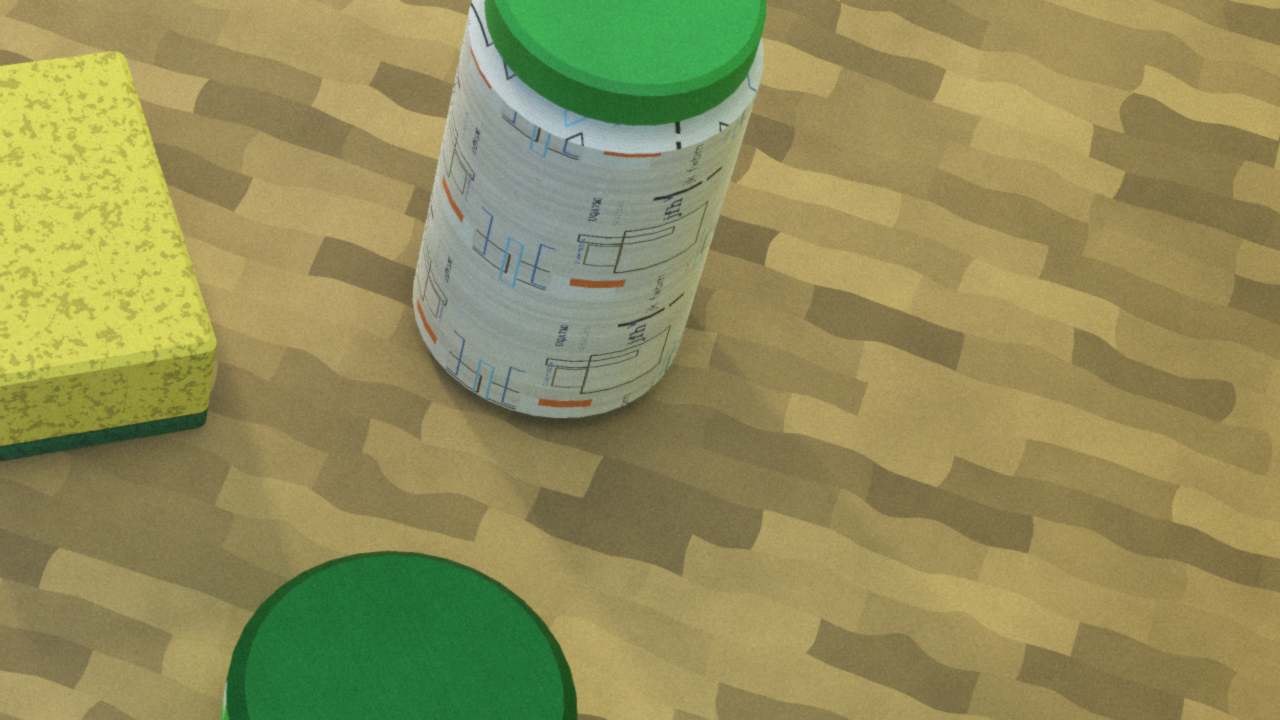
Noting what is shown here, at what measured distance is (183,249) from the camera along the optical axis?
0.935m

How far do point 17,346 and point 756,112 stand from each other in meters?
0.244

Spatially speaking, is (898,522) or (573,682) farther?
(898,522)

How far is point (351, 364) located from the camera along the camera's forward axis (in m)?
0.967

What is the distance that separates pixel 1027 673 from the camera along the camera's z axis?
946mm

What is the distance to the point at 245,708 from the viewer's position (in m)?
0.859

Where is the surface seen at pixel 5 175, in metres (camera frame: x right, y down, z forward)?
(-0.164, -0.048, 0.939)

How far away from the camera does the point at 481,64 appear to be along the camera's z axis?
2.894ft

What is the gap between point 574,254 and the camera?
90.5 centimetres

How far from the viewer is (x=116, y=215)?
36.90 inches

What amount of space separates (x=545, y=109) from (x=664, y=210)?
0.044m

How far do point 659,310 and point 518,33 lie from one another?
10.3 centimetres

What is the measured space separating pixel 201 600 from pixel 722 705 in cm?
13.5

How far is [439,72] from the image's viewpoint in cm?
103.4

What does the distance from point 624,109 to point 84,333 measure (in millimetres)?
154

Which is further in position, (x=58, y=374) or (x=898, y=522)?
(x=898, y=522)

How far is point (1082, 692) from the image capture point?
0.946 m

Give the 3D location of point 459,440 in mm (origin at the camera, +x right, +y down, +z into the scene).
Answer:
(-48, 21, 959)

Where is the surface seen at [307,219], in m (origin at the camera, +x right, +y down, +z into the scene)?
(-0.091, -0.038, 0.994)

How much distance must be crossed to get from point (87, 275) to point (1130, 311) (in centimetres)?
29.8
